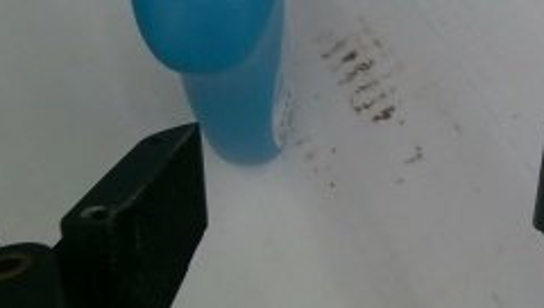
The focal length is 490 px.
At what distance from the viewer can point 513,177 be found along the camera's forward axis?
0.29 meters

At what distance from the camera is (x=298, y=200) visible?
296 mm

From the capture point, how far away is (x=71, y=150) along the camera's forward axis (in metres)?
0.32

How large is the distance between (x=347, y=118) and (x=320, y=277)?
9.7cm

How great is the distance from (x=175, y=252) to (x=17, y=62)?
0.30m

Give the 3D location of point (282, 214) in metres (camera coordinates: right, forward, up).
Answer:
(0.007, 0.295, -0.035)

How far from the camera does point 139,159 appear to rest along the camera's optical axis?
8.8 cm

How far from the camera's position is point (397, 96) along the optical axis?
309mm

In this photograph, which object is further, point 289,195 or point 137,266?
point 289,195

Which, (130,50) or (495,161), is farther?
(130,50)

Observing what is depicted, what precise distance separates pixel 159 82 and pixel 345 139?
0.12 metres

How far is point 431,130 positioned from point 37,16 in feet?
0.89

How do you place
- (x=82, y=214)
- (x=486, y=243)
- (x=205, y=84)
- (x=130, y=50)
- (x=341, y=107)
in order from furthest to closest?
(x=130, y=50), (x=341, y=107), (x=486, y=243), (x=205, y=84), (x=82, y=214)

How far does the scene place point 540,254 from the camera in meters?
0.28

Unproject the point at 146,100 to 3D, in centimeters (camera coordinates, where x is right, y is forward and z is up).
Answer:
(-7.8, 32.0, 3.4)

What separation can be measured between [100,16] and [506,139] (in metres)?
0.28

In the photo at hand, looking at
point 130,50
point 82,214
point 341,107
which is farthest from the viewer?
point 130,50

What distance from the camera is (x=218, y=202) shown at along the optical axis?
299mm

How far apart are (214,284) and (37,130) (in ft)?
0.48

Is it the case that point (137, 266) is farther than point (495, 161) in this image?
No

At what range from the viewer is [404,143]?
0.30 m

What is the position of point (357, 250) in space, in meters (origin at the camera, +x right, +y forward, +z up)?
(0.050, 0.286, -0.056)

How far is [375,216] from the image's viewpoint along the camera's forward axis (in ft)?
0.95
